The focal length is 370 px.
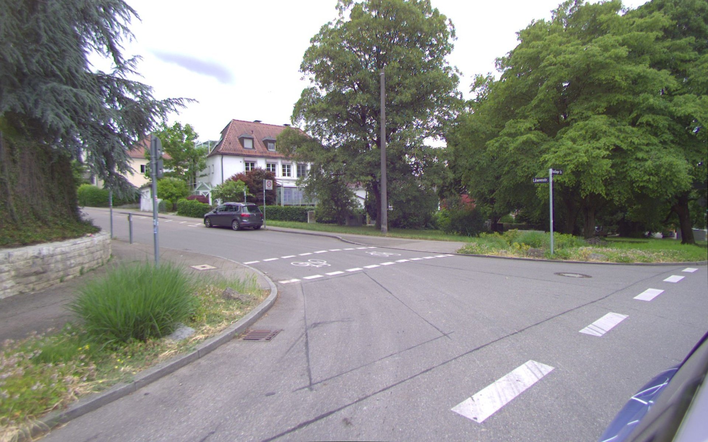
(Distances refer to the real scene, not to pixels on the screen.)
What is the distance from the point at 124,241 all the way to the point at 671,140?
1026 inches

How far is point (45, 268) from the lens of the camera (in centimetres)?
758

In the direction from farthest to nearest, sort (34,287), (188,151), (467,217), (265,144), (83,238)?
1. (265,144)
2. (188,151)
3. (467,217)
4. (83,238)
5. (34,287)

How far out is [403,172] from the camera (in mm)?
23583

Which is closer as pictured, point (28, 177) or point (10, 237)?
point (10, 237)

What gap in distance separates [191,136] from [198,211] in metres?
13.5

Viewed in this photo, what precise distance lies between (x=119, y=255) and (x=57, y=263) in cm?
455

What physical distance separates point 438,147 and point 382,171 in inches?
142

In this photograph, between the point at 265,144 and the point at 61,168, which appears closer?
the point at 61,168

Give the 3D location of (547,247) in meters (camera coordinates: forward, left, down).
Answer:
(13.64, -7.37, 1.11)

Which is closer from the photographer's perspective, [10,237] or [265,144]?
[10,237]

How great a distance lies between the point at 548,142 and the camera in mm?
20130

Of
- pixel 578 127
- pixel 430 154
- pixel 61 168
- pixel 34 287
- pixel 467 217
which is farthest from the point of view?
pixel 467 217

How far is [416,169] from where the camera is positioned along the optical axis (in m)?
23.8

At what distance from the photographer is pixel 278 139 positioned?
81.9ft

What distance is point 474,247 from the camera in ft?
44.2

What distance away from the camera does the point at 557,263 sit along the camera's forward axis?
11.3m

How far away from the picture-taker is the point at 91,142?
9.45 m

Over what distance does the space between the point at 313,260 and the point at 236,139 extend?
111ft

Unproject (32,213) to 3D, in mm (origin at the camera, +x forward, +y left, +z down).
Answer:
(8699, 7534, -77)

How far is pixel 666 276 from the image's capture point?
9.10 meters

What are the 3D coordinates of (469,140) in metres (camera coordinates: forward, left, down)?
(25.53, -8.38, -5.10)

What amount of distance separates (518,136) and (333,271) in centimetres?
1579
